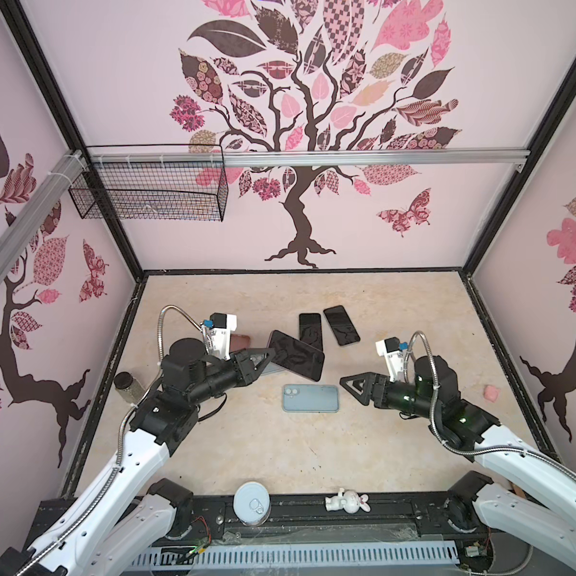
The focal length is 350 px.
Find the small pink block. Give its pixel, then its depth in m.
(490, 392), 0.927 m
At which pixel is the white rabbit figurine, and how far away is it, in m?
(348, 501), 0.746 m
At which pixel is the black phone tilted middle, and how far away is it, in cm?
(340, 322), 108.3 cm
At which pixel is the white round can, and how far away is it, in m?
(252, 505), 0.721 m
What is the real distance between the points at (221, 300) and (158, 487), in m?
0.617
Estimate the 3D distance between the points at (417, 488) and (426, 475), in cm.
3.6
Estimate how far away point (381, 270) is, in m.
1.261
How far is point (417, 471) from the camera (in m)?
0.824
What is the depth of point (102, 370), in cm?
104.2
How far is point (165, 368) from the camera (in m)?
0.543
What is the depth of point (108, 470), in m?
0.473
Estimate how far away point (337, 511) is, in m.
0.751
